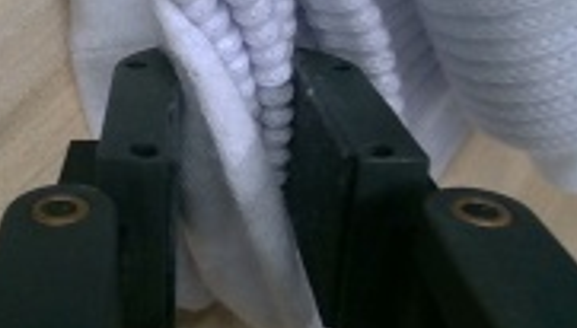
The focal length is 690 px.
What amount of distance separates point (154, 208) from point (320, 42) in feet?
0.122

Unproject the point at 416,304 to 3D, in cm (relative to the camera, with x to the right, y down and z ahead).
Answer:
(1.1, 1.2, 6.6)

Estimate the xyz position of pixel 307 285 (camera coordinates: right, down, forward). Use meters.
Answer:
(0.002, 0.015, 0.089)

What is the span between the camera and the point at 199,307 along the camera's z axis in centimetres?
11.2

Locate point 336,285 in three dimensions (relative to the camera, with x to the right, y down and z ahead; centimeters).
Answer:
(0.4, 1.2, 7.2)

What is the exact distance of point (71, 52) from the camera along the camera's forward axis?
112 mm

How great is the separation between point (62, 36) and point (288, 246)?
0.057 metres

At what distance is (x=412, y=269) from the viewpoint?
2.67 inches

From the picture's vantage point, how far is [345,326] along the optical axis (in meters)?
0.073

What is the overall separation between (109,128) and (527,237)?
1.50 inches

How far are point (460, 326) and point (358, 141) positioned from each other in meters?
0.020

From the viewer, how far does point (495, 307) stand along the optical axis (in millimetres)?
52

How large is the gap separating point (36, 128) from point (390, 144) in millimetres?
65

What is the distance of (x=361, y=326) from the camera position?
2.89 inches

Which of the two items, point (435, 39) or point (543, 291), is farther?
point (435, 39)

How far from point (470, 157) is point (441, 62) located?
0.050 m

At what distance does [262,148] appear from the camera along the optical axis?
0.083 meters

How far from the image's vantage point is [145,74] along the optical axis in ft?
0.256

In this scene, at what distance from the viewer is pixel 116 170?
6.2 centimetres

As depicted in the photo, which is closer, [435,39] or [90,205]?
[90,205]
